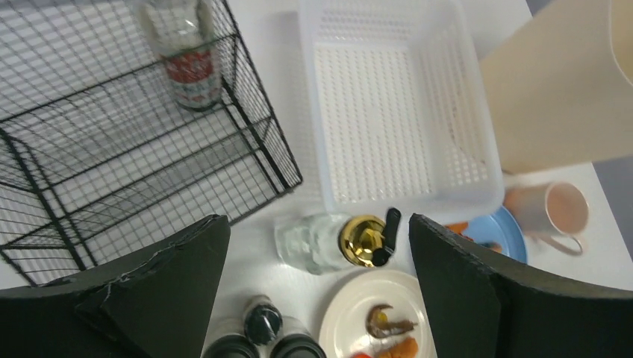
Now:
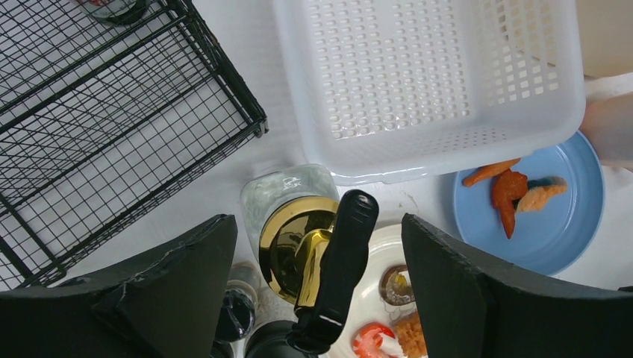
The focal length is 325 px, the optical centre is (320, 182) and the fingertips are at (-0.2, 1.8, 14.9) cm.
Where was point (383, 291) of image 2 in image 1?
[369, 326]
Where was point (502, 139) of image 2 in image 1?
[454, 208]
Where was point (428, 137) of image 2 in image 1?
[403, 206]
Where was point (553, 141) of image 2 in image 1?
[486, 211]
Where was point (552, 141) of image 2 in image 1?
[486, 211]
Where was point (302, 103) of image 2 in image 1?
[325, 174]
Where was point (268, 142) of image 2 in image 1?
[287, 201]
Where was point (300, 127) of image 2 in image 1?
[322, 185]
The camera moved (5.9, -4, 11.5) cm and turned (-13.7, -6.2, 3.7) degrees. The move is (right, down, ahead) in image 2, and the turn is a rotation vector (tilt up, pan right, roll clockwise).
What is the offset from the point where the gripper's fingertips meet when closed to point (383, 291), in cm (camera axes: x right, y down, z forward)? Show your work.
Same point in image 1: (369, 326)
Lens distortion: small
Without the rotation = (369, 326) rotated by (13.7, 6.2, -3.7) degrees = (407, 238)
Disparity in y = 238 - 291 = -53 px
Pixels from centre = 238 - 182 = 56 px
Depth = (focal length * move down - pixels from centre * move ahead) / disparity = (325 * (-4) - 56 * 11.5) / (-53) = (-1300 - 644) / (-53) = -1944 / (-53) = 36.7 cm
Right of the camera = (x - centre x) * depth / focal length = (383 - 320) * 36.7 / 325 = 7.1 cm
Down from the camera = (y - centre y) * depth / focal length = (291 - 182) * 36.7 / 325 = 12.3 cm
Offset = (right, down, depth) - fingertips = (7.1, 12.3, 36.7) - (-0.2, 1.8, 14.9) = (7.3, 10.5, 21.8) cm
Is that point where the fingertips would close? no
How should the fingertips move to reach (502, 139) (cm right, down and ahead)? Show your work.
Same point in image 1: (454, 208)
Lens distortion: small, but the shift is too small to rely on once the turn is undone
Depth by eye ≈ 29.3 cm
Right of the camera ≈ 16.6 cm
Down from the camera ≈ -3.9 cm
Offset = (right, down, depth) - fingertips = (16.6, -3.9, 29.3) - (-0.2, 1.8, 14.9) = (16.8, -5.7, 14.4) cm
Is that point where the fingertips would close? no
